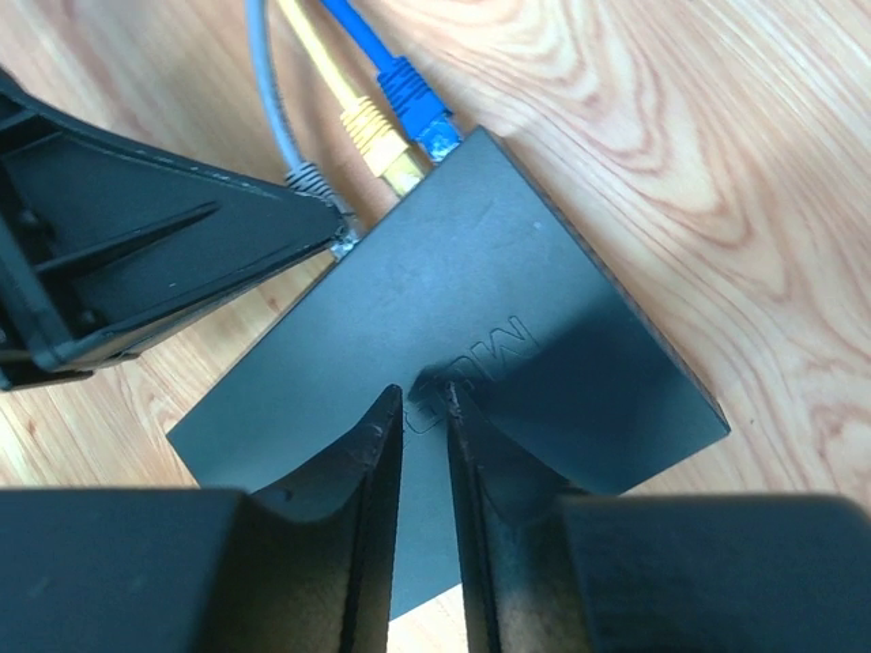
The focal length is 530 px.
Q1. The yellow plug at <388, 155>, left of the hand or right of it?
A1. left

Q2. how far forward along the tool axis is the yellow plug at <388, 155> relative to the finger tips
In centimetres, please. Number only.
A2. 5.8

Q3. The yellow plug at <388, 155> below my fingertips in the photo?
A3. no

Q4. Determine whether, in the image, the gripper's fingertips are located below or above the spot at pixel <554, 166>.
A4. below

